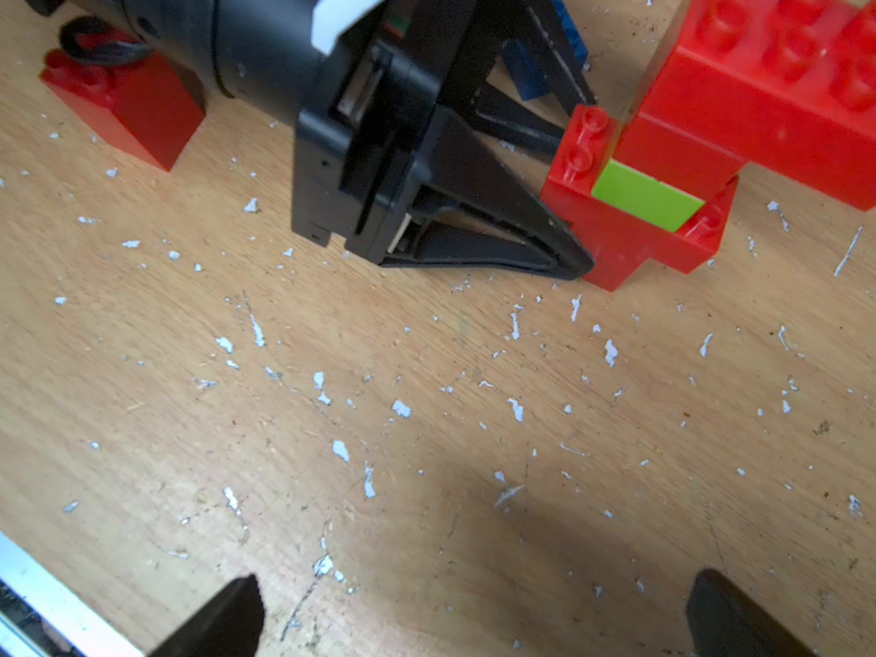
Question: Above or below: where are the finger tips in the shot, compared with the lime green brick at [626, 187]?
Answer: Below

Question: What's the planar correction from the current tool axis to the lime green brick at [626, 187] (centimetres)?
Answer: 5.1 centimetres to the right / 6.6 centimetres up

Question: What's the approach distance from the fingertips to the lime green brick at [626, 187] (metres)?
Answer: About 0.088 metres

